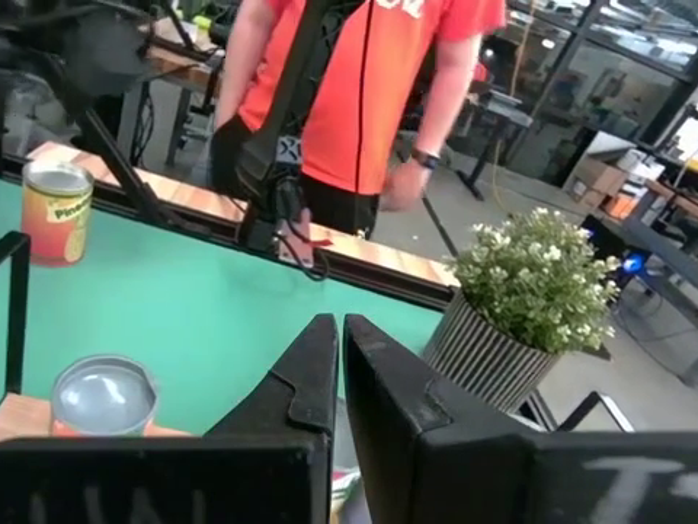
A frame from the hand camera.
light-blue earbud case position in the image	can't see any light-blue earbud case
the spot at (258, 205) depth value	2.1 feet
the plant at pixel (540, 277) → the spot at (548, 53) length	15.8 feet
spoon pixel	can't see any spoon
